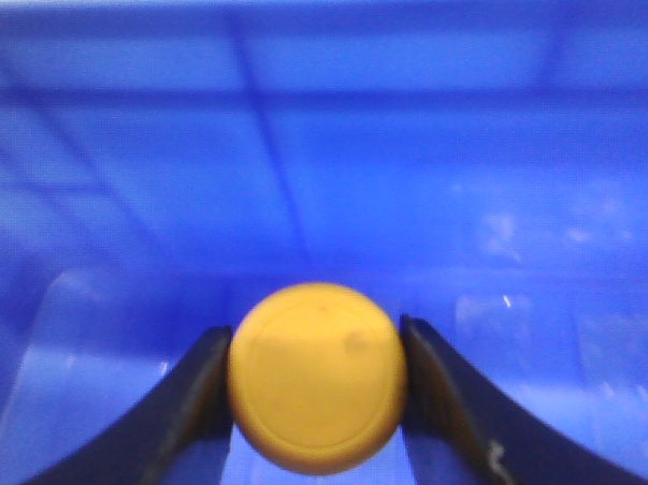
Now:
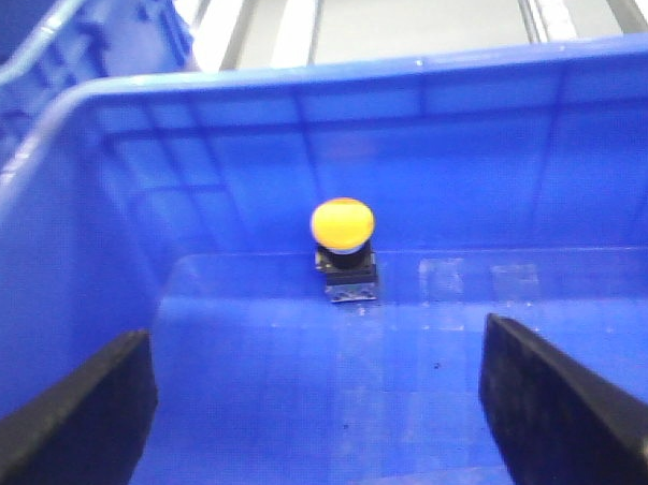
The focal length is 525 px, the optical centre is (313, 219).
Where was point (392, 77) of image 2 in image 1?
out of view
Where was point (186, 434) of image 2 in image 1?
out of view
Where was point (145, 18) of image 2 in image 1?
out of view
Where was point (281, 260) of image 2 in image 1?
[224, 284]
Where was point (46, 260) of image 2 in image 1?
out of view
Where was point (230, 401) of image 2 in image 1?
out of view
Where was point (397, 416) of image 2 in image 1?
out of view
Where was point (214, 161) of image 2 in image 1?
[72, 150]
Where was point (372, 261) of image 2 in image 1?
hidden
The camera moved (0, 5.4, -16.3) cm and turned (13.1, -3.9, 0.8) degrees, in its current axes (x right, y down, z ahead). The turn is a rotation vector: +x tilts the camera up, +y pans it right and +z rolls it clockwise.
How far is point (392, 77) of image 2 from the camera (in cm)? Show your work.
Same point in image 1: out of view, so can't triangulate
Depth ≈ 26.8 cm
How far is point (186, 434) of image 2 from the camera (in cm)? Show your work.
Same point in image 1: out of view, so can't triangulate
Depth ≈ 32.2 cm
